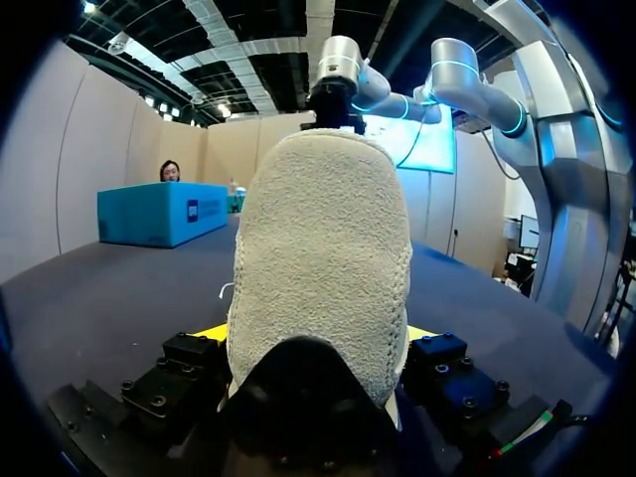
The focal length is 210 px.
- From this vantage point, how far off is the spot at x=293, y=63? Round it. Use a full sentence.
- In camera coordinates, the spot at x=293, y=63 has a depth of 333 cm.
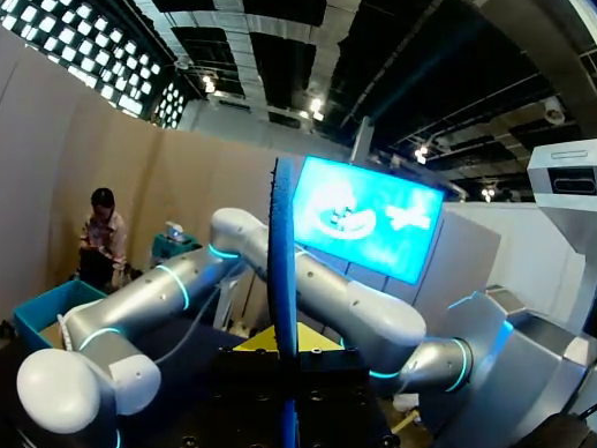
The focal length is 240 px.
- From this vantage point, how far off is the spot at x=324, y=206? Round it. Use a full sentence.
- In camera coordinates, the spot at x=324, y=206 has a depth of 175 cm.
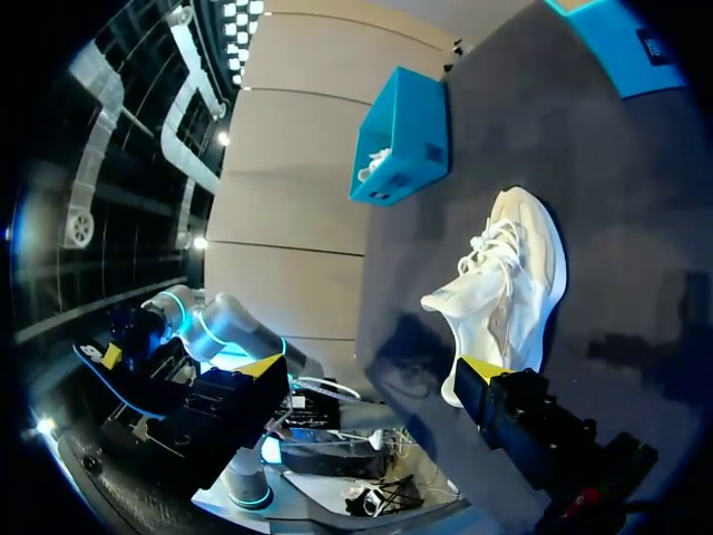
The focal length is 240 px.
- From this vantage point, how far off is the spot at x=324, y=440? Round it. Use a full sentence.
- In camera coordinates, the spot at x=324, y=440 has a depth of 187 cm.
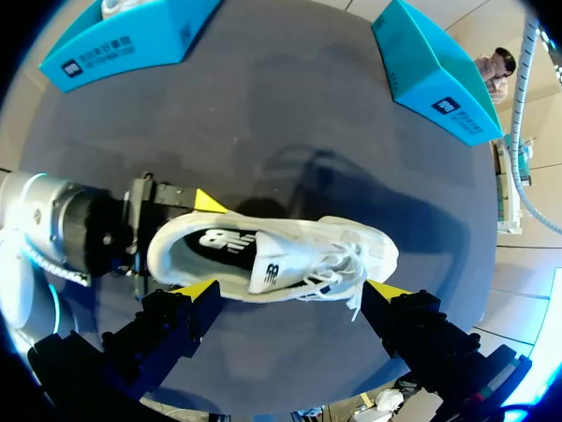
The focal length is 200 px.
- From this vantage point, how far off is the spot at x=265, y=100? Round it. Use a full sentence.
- In camera coordinates, the spot at x=265, y=100 has a depth of 26 cm.
